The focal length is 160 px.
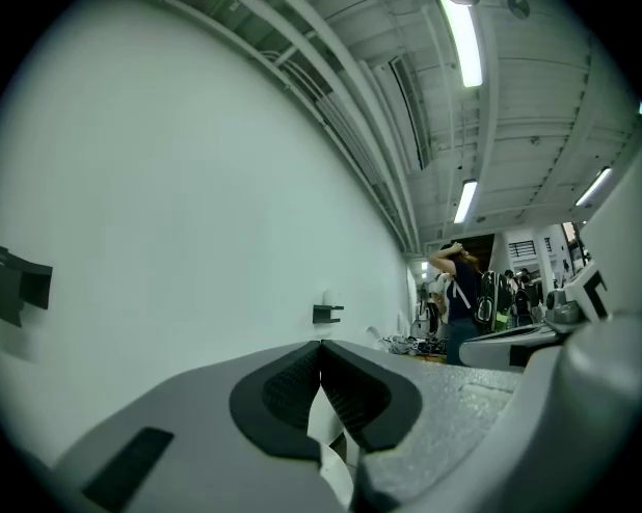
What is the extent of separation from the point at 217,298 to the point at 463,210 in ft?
10.50

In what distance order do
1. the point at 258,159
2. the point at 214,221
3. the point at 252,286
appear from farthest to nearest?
the point at 258,159 > the point at 252,286 > the point at 214,221

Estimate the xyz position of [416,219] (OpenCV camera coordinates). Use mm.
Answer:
(2097, -824, 3140)

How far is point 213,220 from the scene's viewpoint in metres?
0.47

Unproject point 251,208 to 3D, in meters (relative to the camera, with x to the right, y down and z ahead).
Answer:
(-0.283, -0.200, 0.605)

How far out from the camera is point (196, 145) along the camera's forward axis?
16.54 inches

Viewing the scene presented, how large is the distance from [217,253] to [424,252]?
4.89 m

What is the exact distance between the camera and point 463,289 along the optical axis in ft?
3.04

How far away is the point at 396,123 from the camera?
1.16 meters

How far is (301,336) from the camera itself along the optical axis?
710 mm

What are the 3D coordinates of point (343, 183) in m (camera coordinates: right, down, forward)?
(0.214, -0.704, 1.429)

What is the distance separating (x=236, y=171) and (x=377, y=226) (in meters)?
2.04

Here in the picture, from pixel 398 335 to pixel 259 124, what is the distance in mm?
2188

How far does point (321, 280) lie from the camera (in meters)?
0.92

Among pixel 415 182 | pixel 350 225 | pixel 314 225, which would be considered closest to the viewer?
pixel 314 225

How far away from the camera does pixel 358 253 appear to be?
1.45 m

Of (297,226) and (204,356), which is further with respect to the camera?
(297,226)

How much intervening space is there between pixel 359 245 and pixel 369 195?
1066 mm

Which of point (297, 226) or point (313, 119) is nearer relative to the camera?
point (297, 226)

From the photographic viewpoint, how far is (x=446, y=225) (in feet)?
9.60

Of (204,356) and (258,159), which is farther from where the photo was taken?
(258,159)

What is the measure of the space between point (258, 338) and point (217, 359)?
167 mm

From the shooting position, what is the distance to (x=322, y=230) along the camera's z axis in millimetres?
1007
